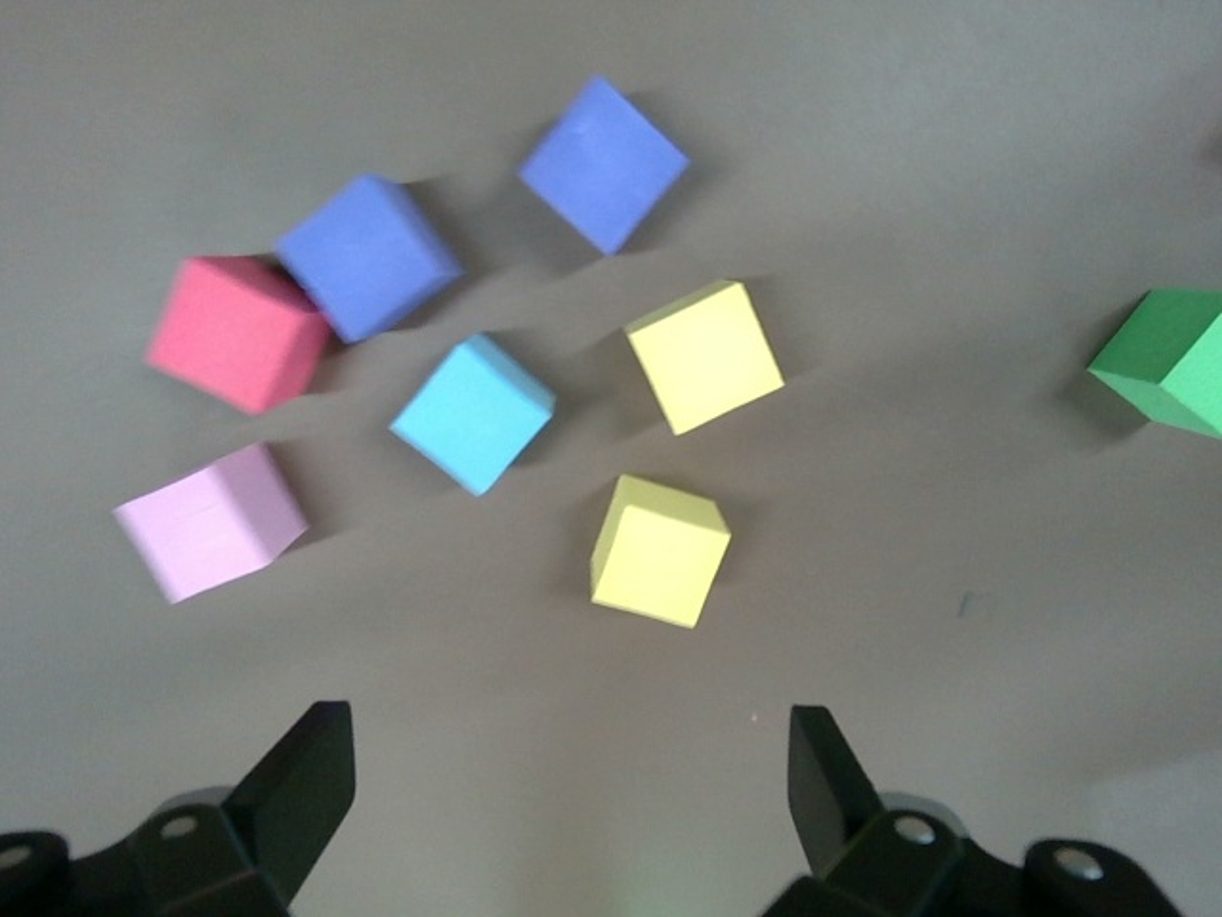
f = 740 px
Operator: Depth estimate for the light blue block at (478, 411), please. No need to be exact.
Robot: 388 mm
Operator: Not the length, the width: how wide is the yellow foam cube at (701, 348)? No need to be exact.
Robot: 64 mm
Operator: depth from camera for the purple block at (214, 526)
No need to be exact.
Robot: 401 mm
